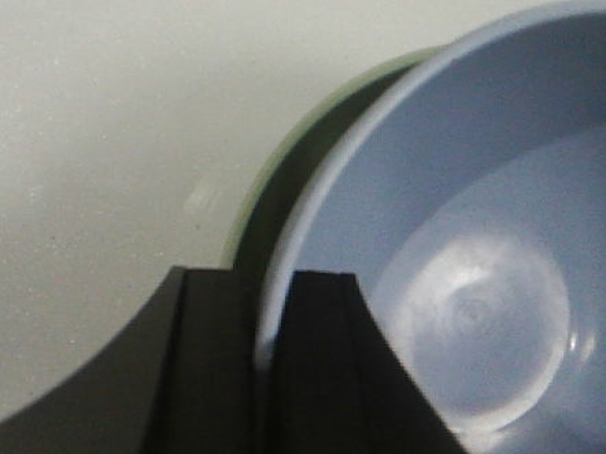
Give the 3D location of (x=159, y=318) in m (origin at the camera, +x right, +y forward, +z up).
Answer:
(-0.020, 0.097, -0.013)

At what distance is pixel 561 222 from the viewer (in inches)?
6.58

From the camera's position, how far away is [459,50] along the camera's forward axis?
0.126 m

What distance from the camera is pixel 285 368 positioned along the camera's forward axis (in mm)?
90

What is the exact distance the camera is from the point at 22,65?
185 mm

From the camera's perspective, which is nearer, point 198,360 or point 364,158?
point 198,360

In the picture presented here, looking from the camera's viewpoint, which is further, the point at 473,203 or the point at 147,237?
the point at 147,237

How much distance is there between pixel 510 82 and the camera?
0.455 ft

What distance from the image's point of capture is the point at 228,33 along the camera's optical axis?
19.9 centimetres

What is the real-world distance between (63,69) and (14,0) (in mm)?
24

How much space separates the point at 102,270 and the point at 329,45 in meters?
0.097

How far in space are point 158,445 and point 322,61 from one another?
0.153m

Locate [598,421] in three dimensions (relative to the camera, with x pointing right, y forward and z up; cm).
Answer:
(7.1, 17.3, -4.6)

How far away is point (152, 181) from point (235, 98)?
0.035m

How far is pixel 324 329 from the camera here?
0.328 ft

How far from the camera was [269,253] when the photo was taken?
0.145m

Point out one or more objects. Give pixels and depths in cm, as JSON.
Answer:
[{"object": "blue bowl", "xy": [510, 281], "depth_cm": 16.8}, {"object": "green bowl", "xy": [298, 150], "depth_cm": 17.7}]

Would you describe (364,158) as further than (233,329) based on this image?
Yes
